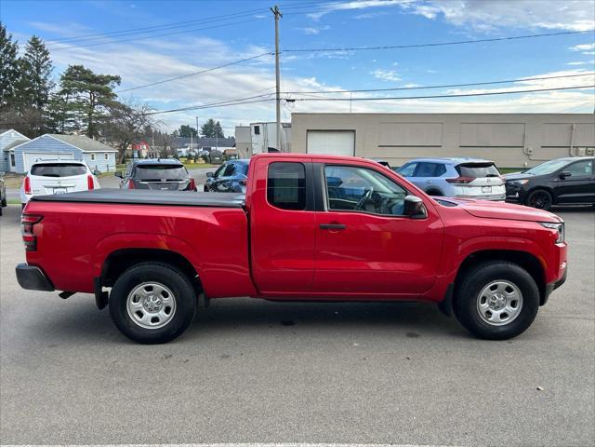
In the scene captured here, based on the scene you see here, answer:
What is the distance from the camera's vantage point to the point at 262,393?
10.9 feet

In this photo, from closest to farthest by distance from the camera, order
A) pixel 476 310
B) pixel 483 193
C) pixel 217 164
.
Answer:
pixel 476 310 < pixel 483 193 < pixel 217 164

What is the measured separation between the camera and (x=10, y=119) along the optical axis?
55.6 metres

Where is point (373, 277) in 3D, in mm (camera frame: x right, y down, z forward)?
(723, 510, 4160)

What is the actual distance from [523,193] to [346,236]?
10963 millimetres

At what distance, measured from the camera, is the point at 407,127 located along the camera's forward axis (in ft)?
124

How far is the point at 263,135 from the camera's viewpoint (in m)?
42.5

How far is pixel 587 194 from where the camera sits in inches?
515

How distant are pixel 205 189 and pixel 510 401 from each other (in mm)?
14328

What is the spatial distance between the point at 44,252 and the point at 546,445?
169 inches

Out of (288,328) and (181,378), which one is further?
(288,328)

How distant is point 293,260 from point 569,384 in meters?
2.47

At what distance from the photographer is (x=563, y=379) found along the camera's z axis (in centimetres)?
352

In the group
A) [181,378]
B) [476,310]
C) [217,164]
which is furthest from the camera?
[217,164]

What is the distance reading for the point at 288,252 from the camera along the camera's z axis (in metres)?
4.11

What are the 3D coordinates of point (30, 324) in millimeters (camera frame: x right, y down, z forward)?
(-2879, 1087, 4695)

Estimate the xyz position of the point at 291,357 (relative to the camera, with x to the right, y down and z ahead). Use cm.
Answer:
(-5, 120, 392)

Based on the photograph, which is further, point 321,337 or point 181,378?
point 321,337

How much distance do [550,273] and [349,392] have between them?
238cm

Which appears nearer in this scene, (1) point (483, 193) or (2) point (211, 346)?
(2) point (211, 346)

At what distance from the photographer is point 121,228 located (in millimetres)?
3994

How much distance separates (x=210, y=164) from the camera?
7619 cm

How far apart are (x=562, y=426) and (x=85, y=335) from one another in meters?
4.21
